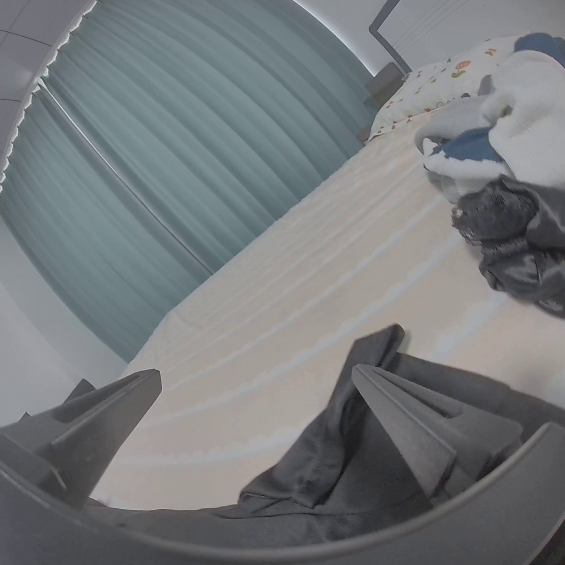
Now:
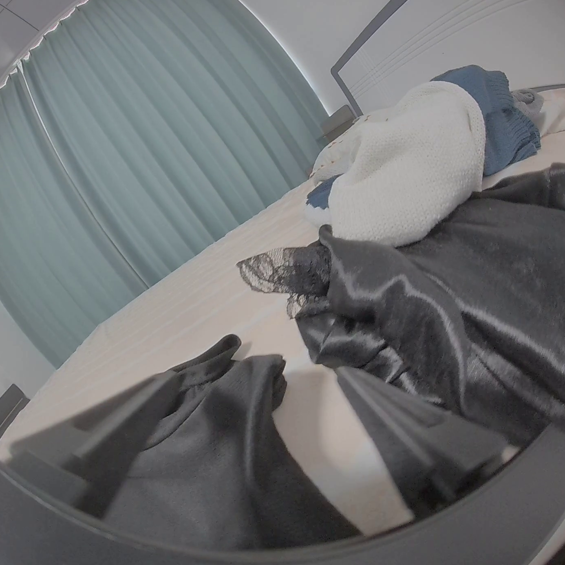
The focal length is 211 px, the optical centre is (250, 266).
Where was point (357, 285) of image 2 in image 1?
[563, 221]
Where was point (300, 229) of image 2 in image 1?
[402, 190]
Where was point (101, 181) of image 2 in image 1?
[151, 175]
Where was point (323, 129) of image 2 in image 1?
[369, 90]
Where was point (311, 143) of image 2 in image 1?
[359, 107]
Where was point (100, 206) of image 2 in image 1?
[154, 199]
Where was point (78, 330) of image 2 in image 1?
[144, 322]
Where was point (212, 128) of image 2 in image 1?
[256, 105]
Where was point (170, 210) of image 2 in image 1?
[225, 194]
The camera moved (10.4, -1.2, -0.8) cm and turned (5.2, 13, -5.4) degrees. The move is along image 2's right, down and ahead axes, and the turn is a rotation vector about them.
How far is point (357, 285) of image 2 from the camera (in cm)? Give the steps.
Same point in image 1: (563, 221)
Lens distortion: too large to triangulate
Depth by eye ≈ 8.1 cm
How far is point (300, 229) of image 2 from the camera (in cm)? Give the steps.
Same point in image 1: (402, 190)
Lens distortion: too large to triangulate
Depth by eye ≈ 36.3 cm
